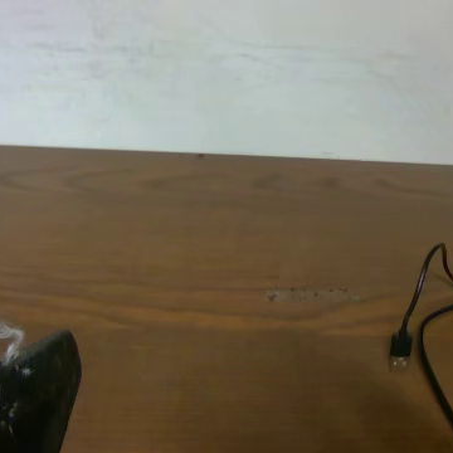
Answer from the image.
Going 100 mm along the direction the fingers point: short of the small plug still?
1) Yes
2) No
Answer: 1
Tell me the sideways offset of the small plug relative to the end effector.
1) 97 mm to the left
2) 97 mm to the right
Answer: 2
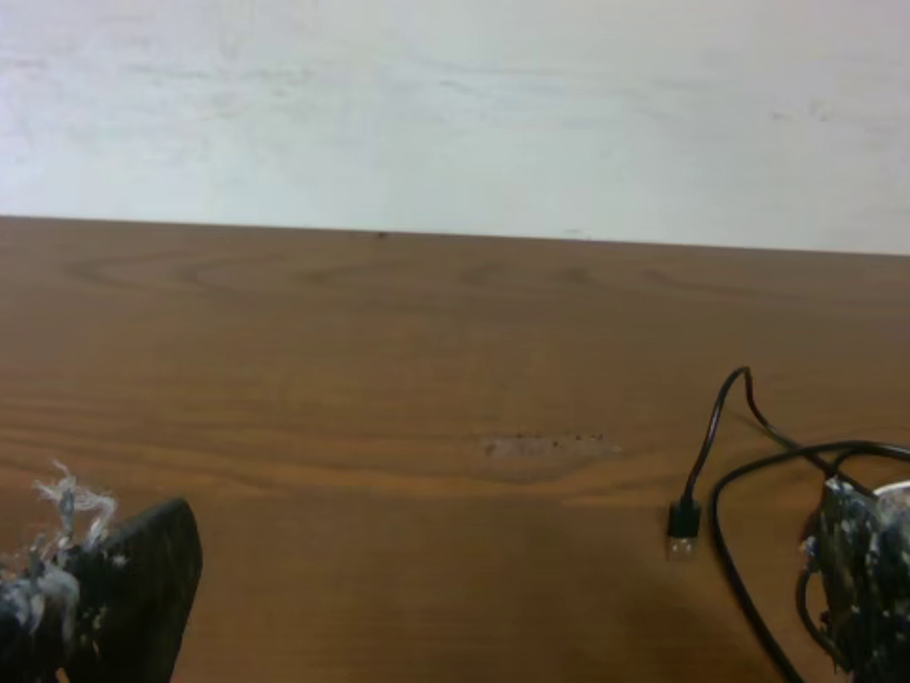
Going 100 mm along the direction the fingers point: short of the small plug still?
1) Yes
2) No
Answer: 1
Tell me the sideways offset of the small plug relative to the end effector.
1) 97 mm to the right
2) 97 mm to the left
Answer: 1
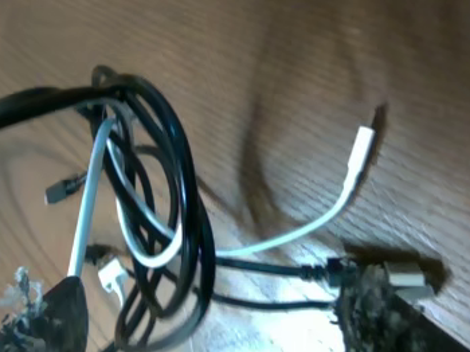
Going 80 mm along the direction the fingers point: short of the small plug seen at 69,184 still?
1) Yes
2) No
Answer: 1
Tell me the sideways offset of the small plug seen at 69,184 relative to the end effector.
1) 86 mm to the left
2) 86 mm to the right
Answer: 1
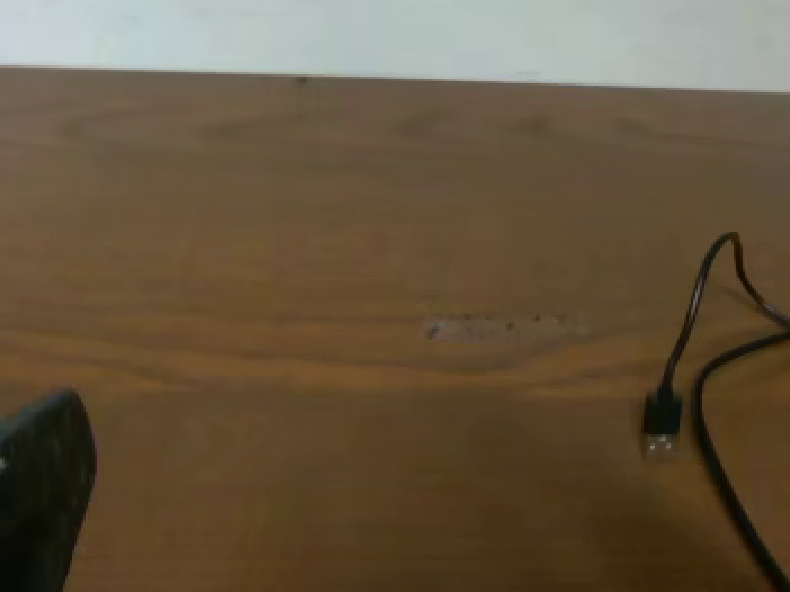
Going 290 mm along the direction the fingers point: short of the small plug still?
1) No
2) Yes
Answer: 1
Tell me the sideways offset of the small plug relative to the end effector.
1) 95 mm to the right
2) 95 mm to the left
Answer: 1
